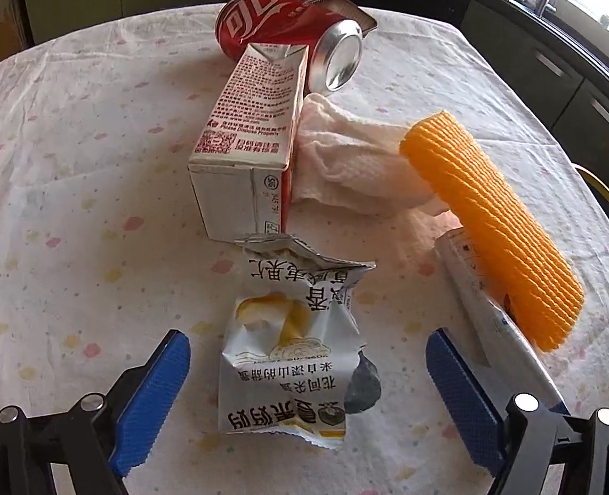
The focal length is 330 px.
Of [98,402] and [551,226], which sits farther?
[551,226]

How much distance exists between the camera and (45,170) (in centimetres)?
15.9

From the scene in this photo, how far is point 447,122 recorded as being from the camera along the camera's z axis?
152 mm

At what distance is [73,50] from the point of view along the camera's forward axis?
0.219 meters

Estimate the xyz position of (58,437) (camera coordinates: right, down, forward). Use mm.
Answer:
(-60, 46, 53)

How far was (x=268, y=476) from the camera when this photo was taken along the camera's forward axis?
0.103 meters

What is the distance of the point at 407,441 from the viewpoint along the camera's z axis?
117 mm

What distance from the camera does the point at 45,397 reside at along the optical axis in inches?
3.89

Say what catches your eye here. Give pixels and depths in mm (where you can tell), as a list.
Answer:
- red-and-white carton (248, 143): 118 mm
- red soda can (291, 36): 201 mm
- blue-and-white tube (494, 319): 130 mm
- crumpled white snack wrapper (291, 351): 110 mm
- orange foam net (488, 228)
- white tissue (350, 159): 165 mm

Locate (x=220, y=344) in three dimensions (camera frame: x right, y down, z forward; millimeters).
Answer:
(-35, 40, 129)

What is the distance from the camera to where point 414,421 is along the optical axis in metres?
0.122

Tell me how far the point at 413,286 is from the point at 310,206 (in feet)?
0.223

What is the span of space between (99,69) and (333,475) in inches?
13.19

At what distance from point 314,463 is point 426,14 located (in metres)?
1.158

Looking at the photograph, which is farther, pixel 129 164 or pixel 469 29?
pixel 469 29

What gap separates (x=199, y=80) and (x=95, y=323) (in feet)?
0.638

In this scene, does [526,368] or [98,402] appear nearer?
[98,402]

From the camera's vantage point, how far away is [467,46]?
357mm
